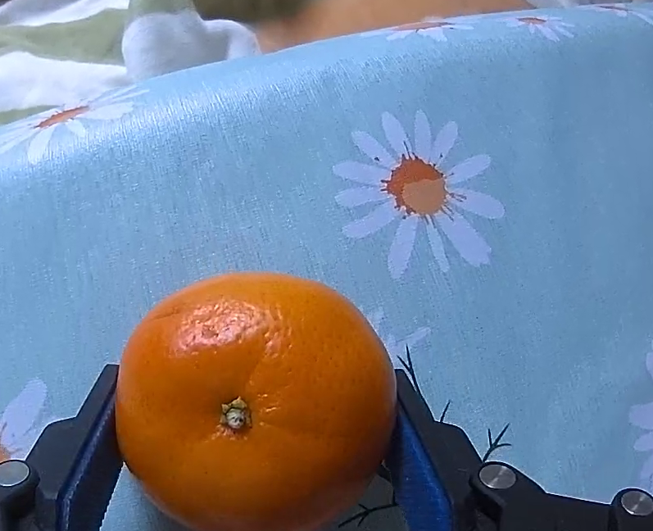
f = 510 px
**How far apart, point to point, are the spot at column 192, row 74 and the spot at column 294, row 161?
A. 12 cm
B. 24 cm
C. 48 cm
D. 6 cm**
D

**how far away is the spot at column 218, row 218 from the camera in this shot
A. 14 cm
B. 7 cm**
A

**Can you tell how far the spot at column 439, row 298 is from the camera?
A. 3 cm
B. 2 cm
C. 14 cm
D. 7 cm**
C

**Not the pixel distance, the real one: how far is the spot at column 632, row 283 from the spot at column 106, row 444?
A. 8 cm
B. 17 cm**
B

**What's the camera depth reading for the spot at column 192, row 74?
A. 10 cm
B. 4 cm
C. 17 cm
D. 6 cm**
C

